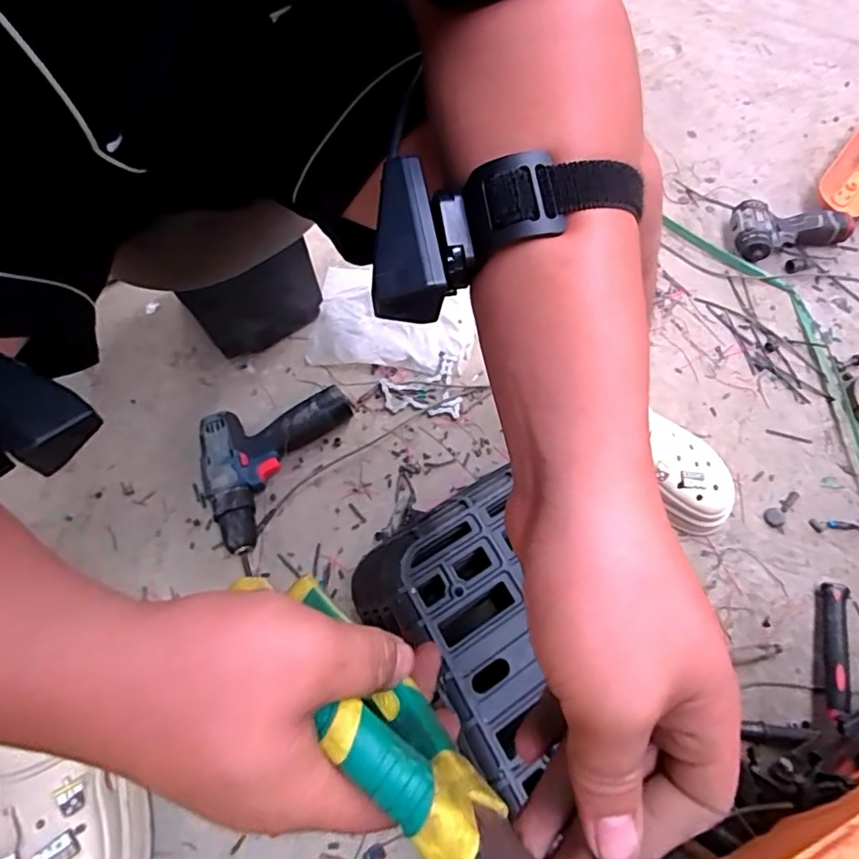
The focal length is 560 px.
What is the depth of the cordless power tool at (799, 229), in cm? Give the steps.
Edge pixels: (734, 248), (853, 221)
Physical size across the view ~ 21.6 cm
Apparent size = sqrt((853 - 734)**2 + (248 - 221)**2) = 122 px
Distance = focal length * physical size / apparent size = 560 * 21.6 / 122 = 99.1 cm
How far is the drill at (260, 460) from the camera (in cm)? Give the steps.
Edge pixels: (337, 387), (222, 543)
Physical size across the view ~ 24.9 cm
Apparent size = sqrt((337 - 222)**2 + (543 - 387)**2) = 194 px
Distance = focal length * physical size / apparent size = 560 * 24.9 / 194 = 71.9 cm
